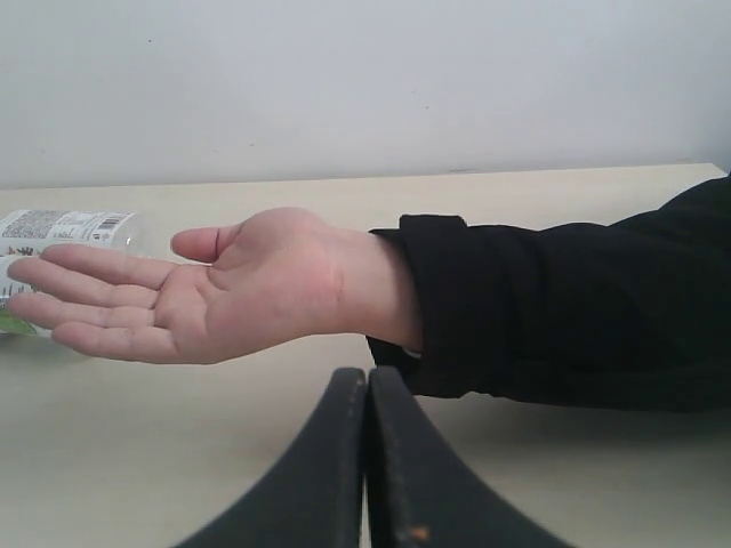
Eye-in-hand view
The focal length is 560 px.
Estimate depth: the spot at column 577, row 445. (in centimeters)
34.1cm
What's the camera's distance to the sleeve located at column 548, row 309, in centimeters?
24.8cm
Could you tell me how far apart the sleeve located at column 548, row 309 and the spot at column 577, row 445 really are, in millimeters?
138mm
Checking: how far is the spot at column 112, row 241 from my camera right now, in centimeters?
44.5cm
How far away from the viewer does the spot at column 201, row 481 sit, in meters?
0.328m
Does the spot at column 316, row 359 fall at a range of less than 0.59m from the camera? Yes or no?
yes
